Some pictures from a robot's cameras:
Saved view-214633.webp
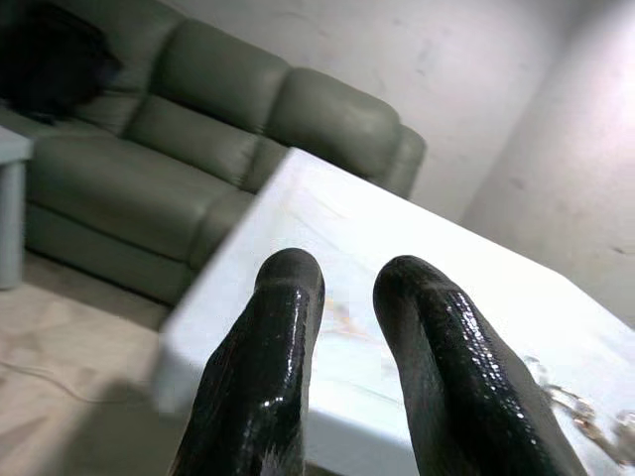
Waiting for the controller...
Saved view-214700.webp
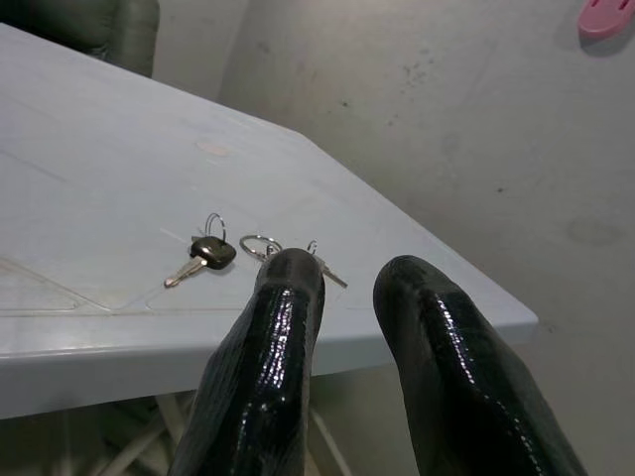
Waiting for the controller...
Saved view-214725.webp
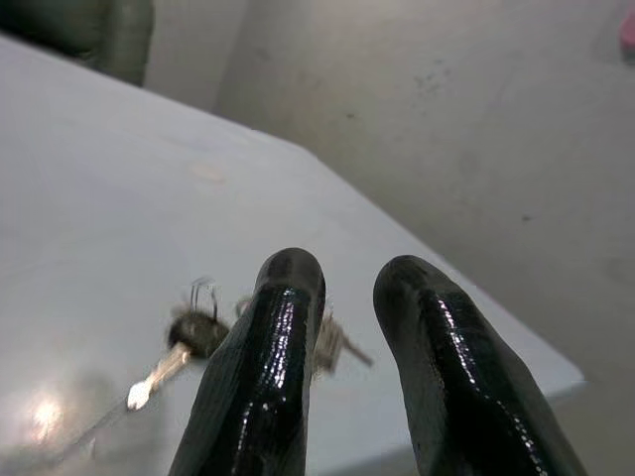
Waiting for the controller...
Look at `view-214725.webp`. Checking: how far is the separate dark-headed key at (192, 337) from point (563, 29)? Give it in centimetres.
91.1 centimetres
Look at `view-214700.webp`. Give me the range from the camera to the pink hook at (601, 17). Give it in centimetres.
70.2 centimetres
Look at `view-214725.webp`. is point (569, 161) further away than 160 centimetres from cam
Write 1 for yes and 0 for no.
0
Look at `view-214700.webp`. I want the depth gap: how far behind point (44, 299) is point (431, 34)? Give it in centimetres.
71.6 centimetres
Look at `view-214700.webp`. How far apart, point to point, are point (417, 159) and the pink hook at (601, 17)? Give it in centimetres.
41.0 centimetres
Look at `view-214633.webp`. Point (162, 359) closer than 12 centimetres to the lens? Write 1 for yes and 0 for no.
0
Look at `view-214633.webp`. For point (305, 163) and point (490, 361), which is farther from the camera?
point (305, 163)
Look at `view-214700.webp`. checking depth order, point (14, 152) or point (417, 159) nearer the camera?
point (14, 152)
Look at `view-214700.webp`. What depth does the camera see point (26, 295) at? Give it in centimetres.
22.5 centimetres
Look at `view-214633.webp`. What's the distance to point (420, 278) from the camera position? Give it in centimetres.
8.5 centimetres
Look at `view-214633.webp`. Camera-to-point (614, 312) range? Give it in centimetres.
96.1 centimetres
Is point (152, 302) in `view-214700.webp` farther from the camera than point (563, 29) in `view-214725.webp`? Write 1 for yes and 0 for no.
0
